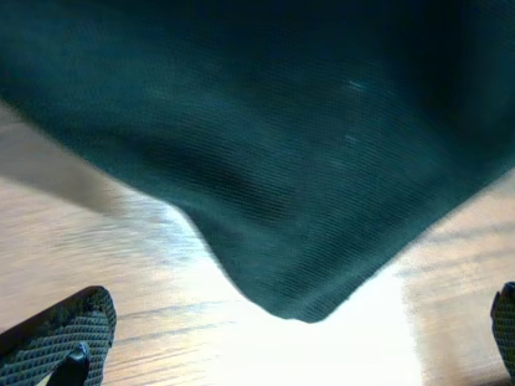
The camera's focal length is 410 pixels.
1. The gripper should point straight at the black fabric located at 310,82. How far must it move in each in-plane direction?
Right: 0.2 cm, then up: 4.7 cm.
